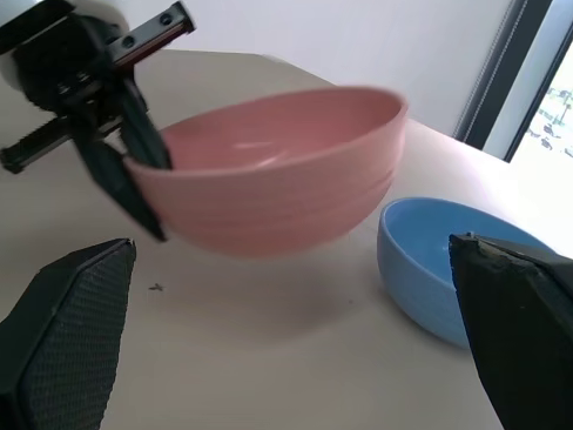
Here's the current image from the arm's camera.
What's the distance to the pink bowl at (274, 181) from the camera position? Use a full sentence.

From the viewpoint of this photo, the pink bowl at (274, 181) is 17.0 cm away.

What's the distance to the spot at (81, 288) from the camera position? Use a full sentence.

From the viewpoint of this photo, the spot at (81, 288) is 7.2 cm away.

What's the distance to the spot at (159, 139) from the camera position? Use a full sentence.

From the viewpoint of this photo, the spot at (159, 139) is 22.7 cm away.

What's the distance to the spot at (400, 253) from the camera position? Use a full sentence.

From the viewpoint of this photo, the spot at (400, 253) is 26.8 cm away.

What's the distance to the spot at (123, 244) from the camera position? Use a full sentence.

From the viewpoint of this photo, the spot at (123, 244) is 9.4 cm away.

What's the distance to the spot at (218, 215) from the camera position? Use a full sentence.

From the viewpoint of this photo, the spot at (218, 215) is 18.2 cm away.

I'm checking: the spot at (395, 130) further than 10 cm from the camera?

yes

